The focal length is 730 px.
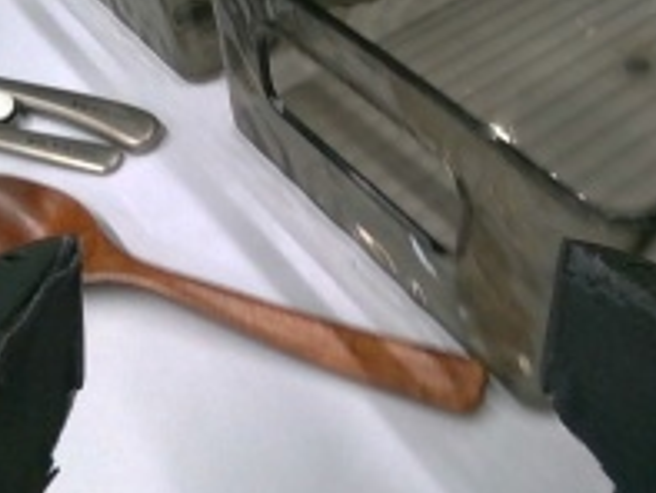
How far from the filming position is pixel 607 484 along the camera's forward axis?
7.05 inches

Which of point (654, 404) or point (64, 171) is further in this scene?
point (64, 171)

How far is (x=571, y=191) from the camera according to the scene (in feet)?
0.442

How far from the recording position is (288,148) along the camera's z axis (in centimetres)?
23.1

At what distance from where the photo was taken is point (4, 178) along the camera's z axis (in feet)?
0.760

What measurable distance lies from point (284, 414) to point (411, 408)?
33mm

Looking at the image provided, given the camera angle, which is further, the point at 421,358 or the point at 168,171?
the point at 168,171

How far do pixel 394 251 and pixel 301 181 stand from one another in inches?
1.79

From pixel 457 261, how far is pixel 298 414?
57mm

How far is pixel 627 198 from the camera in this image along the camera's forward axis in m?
0.232

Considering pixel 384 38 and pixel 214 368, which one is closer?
pixel 214 368

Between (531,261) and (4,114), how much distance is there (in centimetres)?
20.3

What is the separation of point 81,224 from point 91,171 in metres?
0.037

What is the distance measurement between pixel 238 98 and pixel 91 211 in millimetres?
63

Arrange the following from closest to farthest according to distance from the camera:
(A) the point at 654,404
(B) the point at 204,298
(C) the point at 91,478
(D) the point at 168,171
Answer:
(A) the point at 654,404
(C) the point at 91,478
(B) the point at 204,298
(D) the point at 168,171

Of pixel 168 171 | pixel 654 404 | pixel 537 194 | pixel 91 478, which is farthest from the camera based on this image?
pixel 168 171

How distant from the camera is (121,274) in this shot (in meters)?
0.209

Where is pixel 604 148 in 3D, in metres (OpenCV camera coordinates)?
(0.088, -0.032, 0.245)

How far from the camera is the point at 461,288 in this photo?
0.610 ft

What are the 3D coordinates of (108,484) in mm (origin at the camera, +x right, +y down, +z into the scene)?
(-56, 61, 181)

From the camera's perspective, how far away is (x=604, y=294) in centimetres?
8.9

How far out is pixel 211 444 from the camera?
0.187 metres

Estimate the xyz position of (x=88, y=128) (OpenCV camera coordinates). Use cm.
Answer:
(-9.0, -4.4, 26.2)
